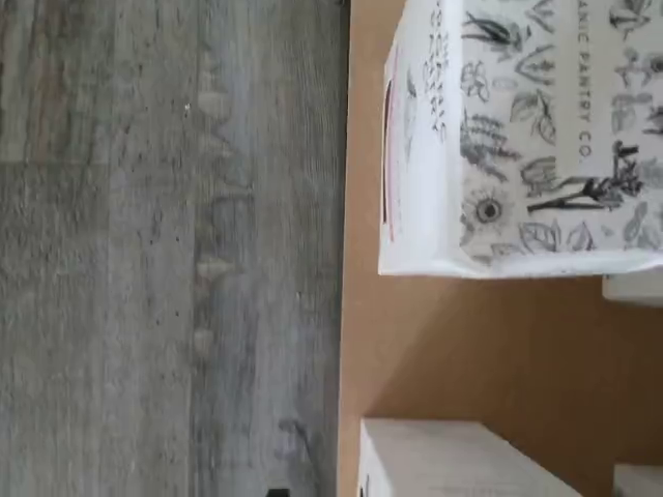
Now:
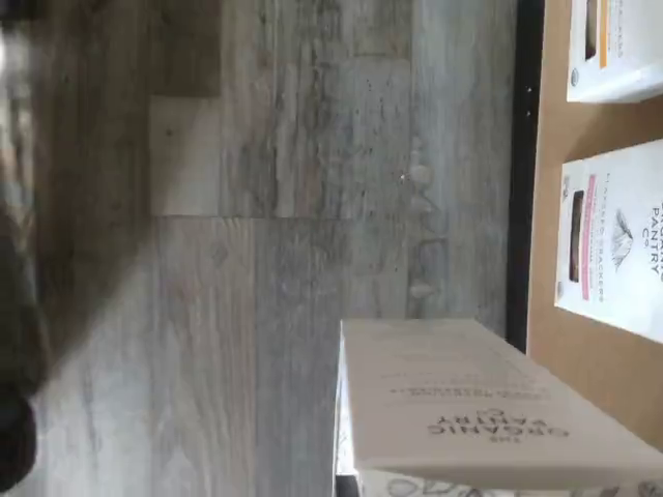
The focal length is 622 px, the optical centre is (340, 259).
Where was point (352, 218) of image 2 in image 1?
[111, 164]
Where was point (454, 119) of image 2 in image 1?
[260, 29]
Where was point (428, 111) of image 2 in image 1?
[223, 16]
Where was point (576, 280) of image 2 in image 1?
[386, 215]
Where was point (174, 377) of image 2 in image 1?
out of view
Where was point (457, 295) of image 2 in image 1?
[268, 276]
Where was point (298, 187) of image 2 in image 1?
[32, 118]
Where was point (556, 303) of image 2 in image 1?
[381, 269]
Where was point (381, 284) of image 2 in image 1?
[155, 259]
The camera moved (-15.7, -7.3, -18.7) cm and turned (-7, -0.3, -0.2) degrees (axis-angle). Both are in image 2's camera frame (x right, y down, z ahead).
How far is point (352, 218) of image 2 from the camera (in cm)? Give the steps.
Match in image 1: (111, 164)
Lens distortion: small
With the camera's turn undone = (111, 164) rotated by (7, 0.3, 0.2) degrees = (109, 84)
Shift in x = 109 − 352 = -243 px
Pixels from centre = 109 − 340 = -231 px
Depth = (focal length × move right − pixels from centre × move ahead) / shift = (622 × (-15.7) − (-231) × (-18.7)) / (-243) = (-9765.4 − 4319.7) / (-243) = -14085.1 / (-243) = 58.0 cm
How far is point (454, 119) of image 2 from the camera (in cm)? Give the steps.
Match in image 1: (260, 29)
Lens distortion: small
With the camera's turn undone = (260, 29) rotated by (7, 0.3, 0.2) degrees = (260, -62)
Shift in x = 260 − 454 = -194 px
Pixels from centre = 260 − 340 = -80 px
Depth = (focal length × move right − pixels from centre × move ahead) / shift = (622 × (-15.7) − (-80) × (-18.7)) / (-194) = (-9765.4 − 1496) / (-194) = -11261.4 / (-194) = 58.0 cm
